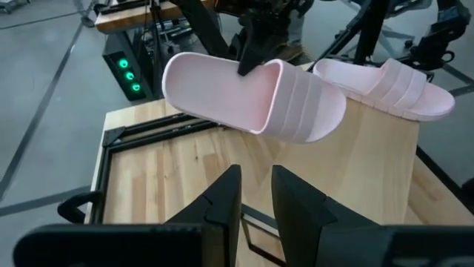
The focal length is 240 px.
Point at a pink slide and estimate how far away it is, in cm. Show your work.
Pixel: (390, 87)
Endpoints: (376, 107), (394, 60)
Size in the image = sqrt((394 - 376)^2 + (107 - 60)^2) = 50 px
True size ≈ 9.1 cm
Distance = focal length * true size / size in the image = 240 * 9.1 / 50 = 43.7 cm
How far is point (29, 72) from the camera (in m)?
2.908
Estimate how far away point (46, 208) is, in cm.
160.8
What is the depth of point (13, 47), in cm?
340.4
